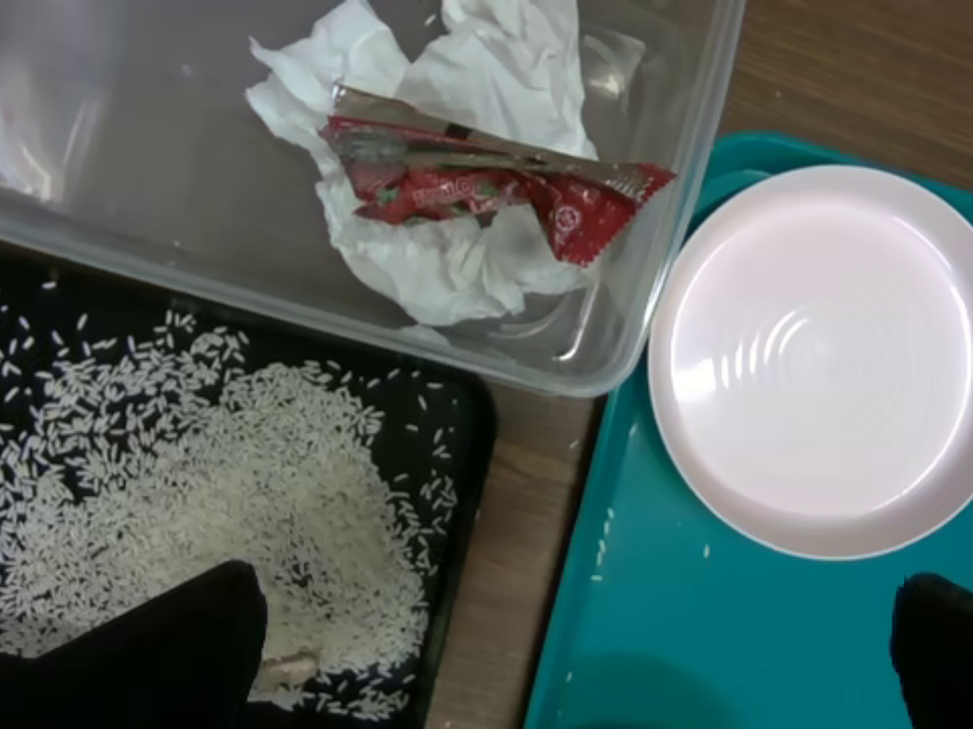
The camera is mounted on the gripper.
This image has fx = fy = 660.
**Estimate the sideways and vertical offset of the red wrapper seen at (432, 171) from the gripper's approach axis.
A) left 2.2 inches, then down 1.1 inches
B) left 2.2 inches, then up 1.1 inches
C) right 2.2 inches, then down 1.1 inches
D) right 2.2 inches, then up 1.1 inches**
B)

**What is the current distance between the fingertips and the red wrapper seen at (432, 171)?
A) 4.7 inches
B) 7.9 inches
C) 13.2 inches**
B)

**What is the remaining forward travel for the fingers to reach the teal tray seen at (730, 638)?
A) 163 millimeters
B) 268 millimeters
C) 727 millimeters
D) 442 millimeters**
A)

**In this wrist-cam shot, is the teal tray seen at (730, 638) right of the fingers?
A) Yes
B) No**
A)

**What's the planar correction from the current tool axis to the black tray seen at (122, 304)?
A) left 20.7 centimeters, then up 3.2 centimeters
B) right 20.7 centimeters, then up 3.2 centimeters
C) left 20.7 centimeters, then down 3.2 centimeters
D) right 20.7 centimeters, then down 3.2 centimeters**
C)

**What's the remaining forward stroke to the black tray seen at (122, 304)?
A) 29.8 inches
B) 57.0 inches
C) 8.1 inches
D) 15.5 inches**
C)

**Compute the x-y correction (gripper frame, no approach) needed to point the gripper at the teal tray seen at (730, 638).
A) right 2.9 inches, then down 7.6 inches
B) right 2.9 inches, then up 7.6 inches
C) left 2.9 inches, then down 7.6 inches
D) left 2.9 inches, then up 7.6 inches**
A)

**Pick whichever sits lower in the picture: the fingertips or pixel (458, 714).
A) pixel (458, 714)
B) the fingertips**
A)

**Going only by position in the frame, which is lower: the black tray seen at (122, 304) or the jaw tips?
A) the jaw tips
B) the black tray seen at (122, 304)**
A)

